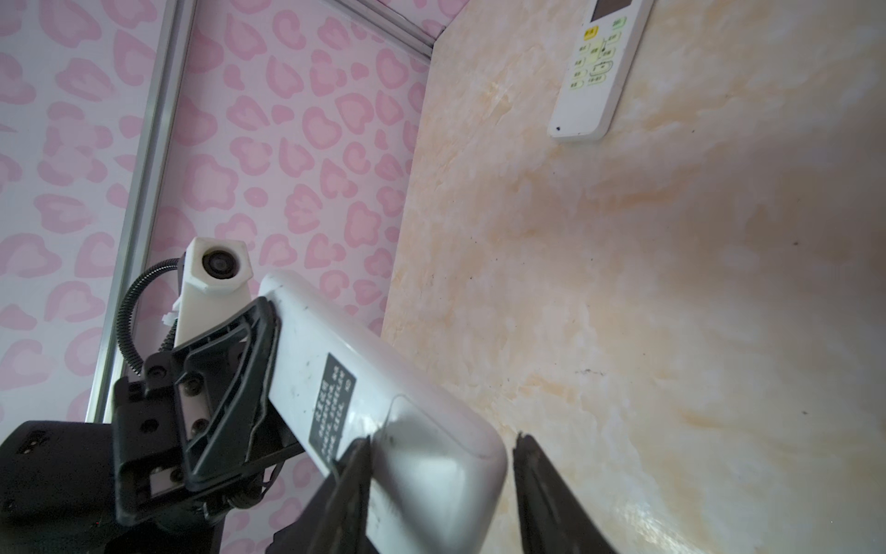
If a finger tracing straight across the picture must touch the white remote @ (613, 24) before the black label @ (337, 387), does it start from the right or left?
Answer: Right.
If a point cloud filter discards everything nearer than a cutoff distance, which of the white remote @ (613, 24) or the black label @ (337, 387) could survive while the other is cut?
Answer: The white remote.
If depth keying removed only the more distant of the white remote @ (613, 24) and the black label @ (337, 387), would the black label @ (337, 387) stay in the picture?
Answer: Yes.
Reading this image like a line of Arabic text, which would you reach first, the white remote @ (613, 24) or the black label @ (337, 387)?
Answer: The white remote.
